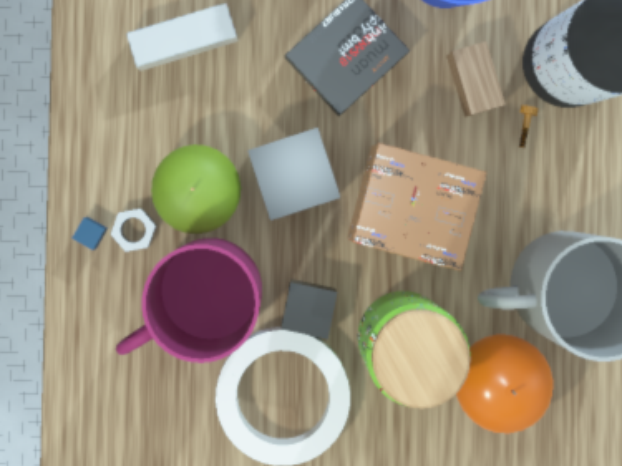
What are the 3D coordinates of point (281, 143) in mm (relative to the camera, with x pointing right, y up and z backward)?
(-23, 70, -899)

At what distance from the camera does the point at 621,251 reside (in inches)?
35.37

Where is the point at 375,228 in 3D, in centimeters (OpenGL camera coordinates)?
(4.9, 0.4, -88.6)

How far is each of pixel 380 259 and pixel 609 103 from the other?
23.1 centimetres

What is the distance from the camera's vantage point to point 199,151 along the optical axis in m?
0.903

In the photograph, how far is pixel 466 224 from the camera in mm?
888

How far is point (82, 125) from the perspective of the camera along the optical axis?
0.952m

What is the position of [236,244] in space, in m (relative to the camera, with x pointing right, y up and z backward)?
(-0.062, -0.009, -0.959)

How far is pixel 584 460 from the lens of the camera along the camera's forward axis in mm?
973

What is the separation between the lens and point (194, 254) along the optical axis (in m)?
0.954

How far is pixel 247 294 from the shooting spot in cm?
95.7

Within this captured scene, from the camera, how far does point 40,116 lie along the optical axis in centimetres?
167.8

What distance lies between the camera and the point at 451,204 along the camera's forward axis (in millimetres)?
887
